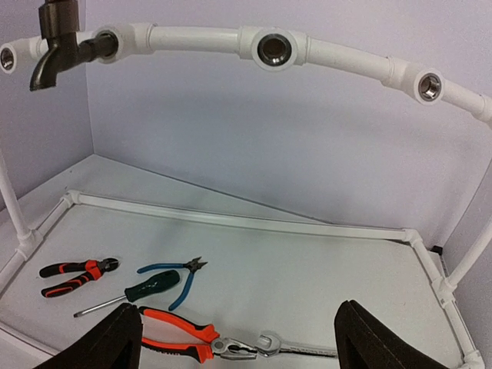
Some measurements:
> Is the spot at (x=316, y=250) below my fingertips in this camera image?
No.
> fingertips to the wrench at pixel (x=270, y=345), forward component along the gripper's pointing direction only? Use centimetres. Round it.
About 14 cm.
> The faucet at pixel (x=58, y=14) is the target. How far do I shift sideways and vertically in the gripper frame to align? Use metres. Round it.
Move the gripper 0.11 m left and 0.13 m up.
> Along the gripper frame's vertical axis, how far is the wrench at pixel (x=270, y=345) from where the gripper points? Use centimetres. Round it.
In the tool frame, the vertical correction needed to align with the wrench at pixel (x=270, y=345) is 28 cm down.
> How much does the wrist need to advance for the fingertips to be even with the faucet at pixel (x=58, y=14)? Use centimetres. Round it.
Something like 9 cm.
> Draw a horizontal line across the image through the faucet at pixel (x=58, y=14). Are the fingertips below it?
Yes.
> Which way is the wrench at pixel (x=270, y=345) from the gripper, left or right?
I'm going with right.
